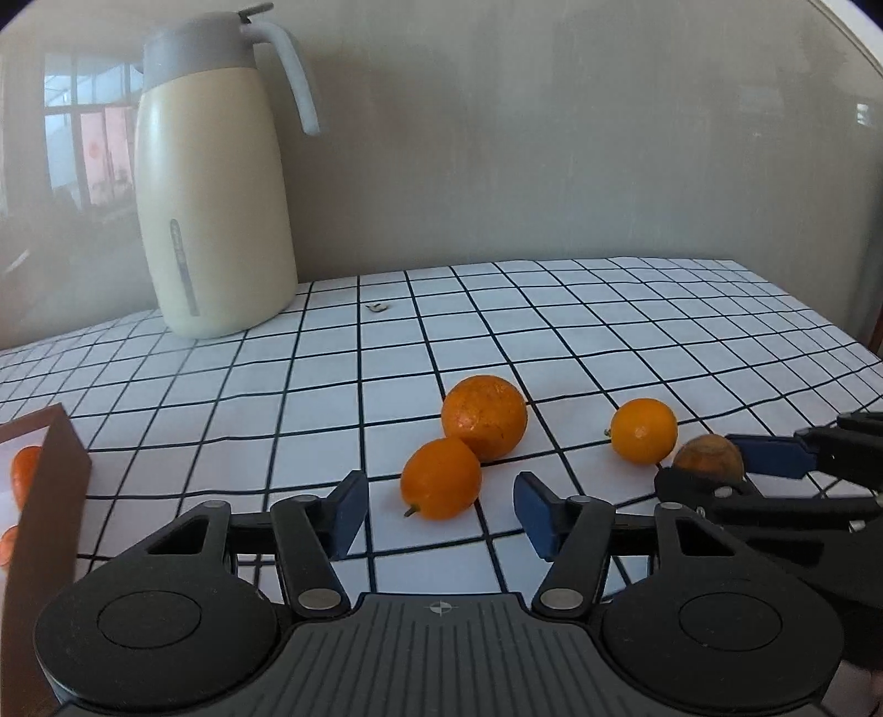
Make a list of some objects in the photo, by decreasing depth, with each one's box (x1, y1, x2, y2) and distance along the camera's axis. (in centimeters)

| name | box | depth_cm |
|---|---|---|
| cream thermos jug | [135, 3, 318, 338] | 25.3 |
| orange citrus fruit | [441, 375, 528, 461] | 17.7 |
| orange citrus fruit | [609, 398, 678, 464] | 17.2 |
| orange citrus fruit | [400, 438, 481, 520] | 15.5 |
| brown round fruit | [673, 434, 744, 483] | 14.2 |

